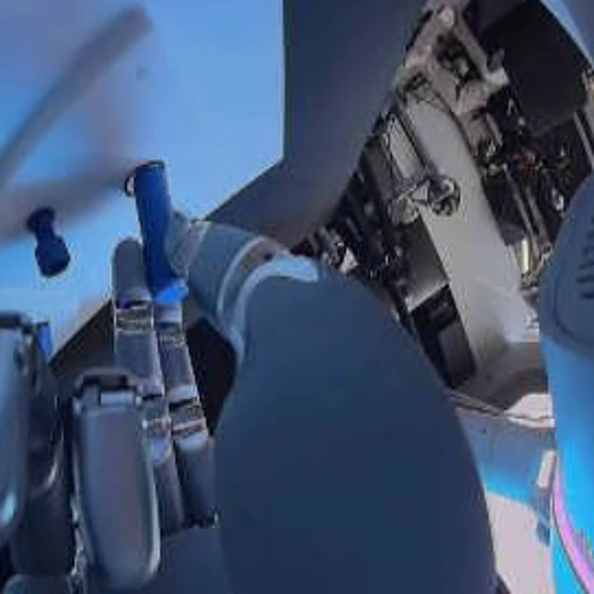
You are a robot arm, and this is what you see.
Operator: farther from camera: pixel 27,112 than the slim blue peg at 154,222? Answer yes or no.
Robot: no
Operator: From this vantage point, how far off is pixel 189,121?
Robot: 0.123 metres
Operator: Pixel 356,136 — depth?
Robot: 0.308 metres
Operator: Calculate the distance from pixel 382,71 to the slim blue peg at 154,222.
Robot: 0.199 metres
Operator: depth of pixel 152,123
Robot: 0.106 metres
